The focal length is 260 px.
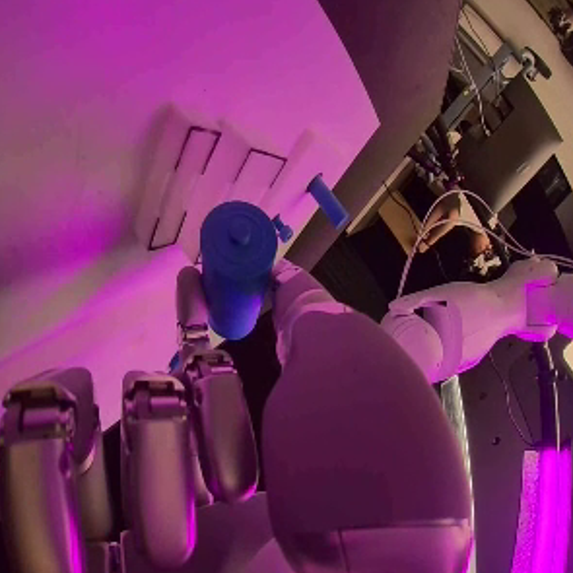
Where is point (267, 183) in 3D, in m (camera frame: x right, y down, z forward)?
(-0.011, -0.049, 0.151)

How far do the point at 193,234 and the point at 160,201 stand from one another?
3.3cm

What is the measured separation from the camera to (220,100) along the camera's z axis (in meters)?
0.105

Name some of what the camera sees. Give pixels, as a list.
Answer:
- smooth blue cylinder (235, 265)

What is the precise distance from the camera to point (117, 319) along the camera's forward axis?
0.481 feet

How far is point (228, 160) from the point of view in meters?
0.113

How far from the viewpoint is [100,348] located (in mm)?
148

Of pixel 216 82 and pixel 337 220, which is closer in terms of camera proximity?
pixel 216 82

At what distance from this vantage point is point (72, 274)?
94mm

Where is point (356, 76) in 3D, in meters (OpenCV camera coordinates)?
(0.054, -0.127, 0.175)

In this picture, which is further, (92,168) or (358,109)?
(358,109)

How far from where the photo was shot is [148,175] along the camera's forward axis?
0.100 meters

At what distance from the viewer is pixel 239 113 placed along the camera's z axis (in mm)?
120

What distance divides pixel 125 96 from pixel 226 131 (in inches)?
1.76

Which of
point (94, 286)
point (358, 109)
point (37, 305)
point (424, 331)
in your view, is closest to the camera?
point (37, 305)

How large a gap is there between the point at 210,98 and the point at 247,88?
2.1 cm

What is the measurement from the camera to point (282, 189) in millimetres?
199

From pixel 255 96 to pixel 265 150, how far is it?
2.3 cm
